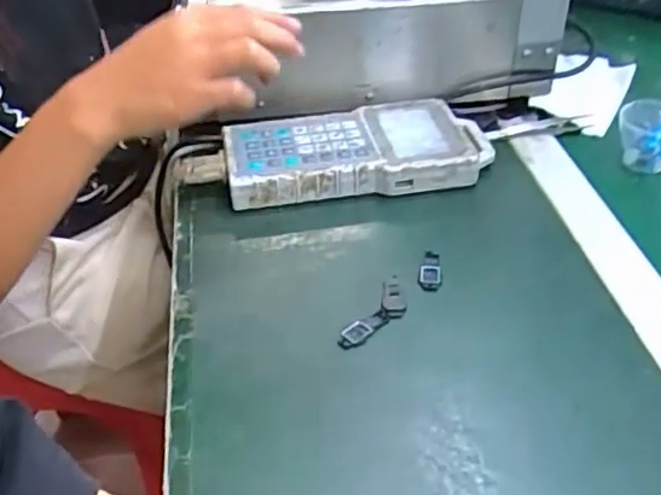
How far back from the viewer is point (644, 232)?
577mm

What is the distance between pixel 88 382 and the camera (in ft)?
2.507

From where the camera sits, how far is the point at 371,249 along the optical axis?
52.9cm

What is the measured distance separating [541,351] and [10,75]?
51.7 centimetres

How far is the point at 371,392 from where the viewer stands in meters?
0.438

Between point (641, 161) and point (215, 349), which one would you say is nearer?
point (215, 349)

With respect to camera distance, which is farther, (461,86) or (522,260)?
(461,86)

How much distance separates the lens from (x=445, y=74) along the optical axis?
2.183ft

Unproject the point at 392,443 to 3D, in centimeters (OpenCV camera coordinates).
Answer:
(3.5, 11.1, 40.8)

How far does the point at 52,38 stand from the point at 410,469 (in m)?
0.630

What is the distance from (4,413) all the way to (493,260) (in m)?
0.344

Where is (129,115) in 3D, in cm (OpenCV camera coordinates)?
(-13.3, -8.7, 47.4)

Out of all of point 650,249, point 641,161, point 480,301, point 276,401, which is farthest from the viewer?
point 641,161

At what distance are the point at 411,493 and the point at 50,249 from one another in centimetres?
49.2

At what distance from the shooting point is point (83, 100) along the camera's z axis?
46.9 cm

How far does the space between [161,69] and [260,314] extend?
171 millimetres

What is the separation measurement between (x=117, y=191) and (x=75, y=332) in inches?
6.22

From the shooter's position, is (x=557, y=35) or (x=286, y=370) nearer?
(x=286, y=370)

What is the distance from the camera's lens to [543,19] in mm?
627

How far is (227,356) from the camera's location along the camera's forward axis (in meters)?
0.456

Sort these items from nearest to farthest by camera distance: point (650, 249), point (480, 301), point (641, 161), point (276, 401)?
1. point (276, 401)
2. point (480, 301)
3. point (650, 249)
4. point (641, 161)

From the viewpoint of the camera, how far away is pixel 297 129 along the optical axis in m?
0.619

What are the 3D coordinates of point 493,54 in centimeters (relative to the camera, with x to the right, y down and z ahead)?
(14.6, -17.2, 64.9)
